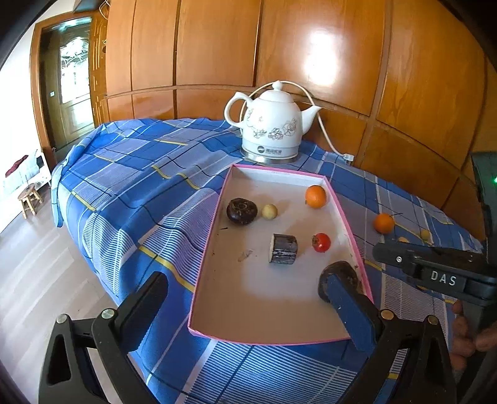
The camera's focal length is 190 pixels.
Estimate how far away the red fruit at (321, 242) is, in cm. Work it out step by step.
Physical span ≈ 2.6 cm
Opposite edges: (321, 232), (321, 252)
Span in pixels = 252 - 232 = 20 px
Distance = focal length * physical span / span in pixels = 190 * 2.6 / 20 = 24.7 cm
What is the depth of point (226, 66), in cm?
51.7
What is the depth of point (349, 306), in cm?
7.9
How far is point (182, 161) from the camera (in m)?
0.41
